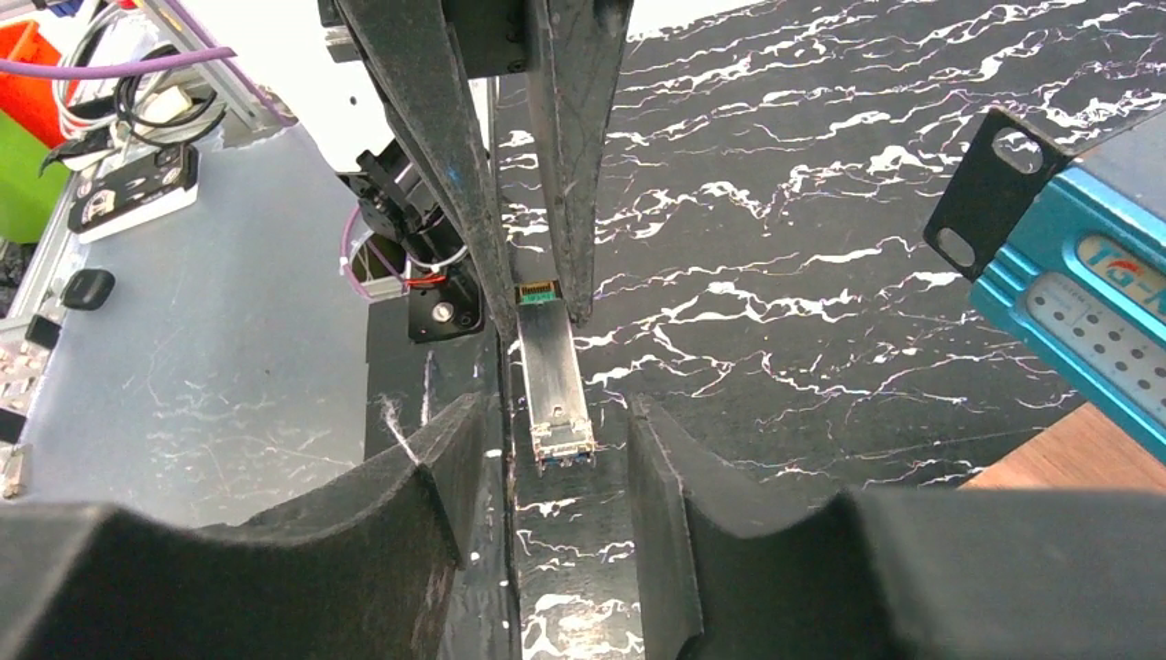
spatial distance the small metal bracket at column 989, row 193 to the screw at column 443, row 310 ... 457 mm.
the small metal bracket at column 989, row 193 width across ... 18 mm.
